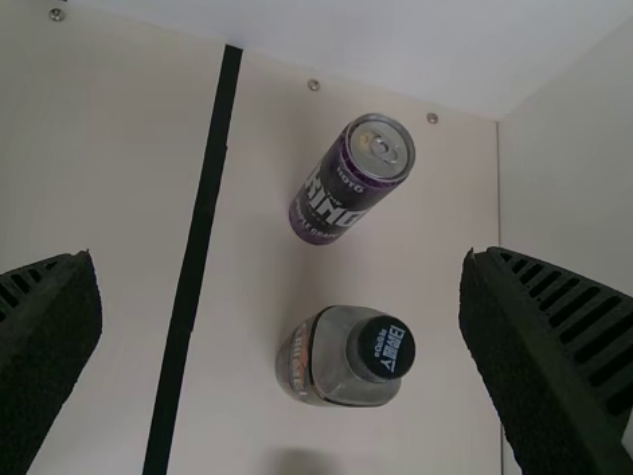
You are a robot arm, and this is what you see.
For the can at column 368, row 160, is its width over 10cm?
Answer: no
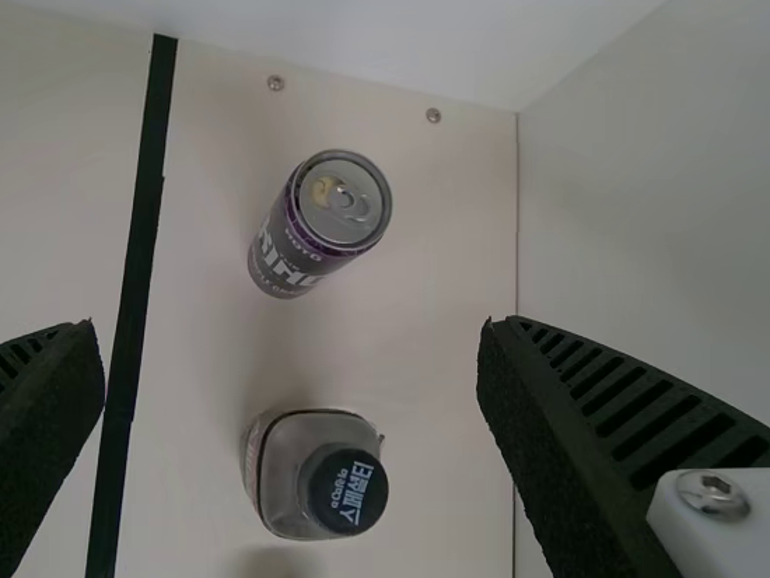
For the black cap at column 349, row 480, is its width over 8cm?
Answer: no
